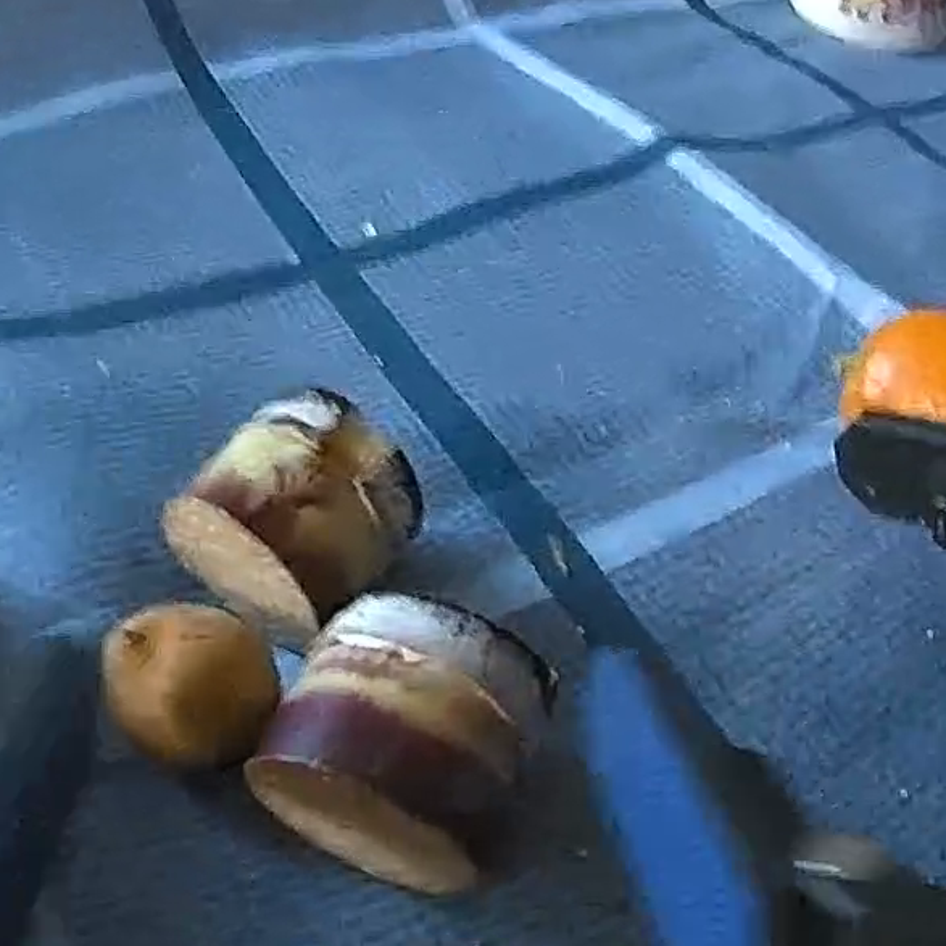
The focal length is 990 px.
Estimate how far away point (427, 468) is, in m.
0.188
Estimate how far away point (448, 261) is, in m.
0.236
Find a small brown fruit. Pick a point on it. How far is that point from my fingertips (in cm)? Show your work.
Where the fingertips would meet: at (336, 657), depth ≈ 13.1 cm
Small brown fruit: at (189, 684), depth ≈ 13.3 cm
Forward = object depth - fingertip depth = 13.3 - 13.1 = 0.2 cm
Right of the fingertips ≈ -2.0 cm
Down from the fingertips ≈ 0.5 cm
Straight-line distance = √(forward² + right² + down²) = √(0.2² + (-2.0)² + 0.5²) = 2.1 cm
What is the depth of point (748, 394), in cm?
19.8
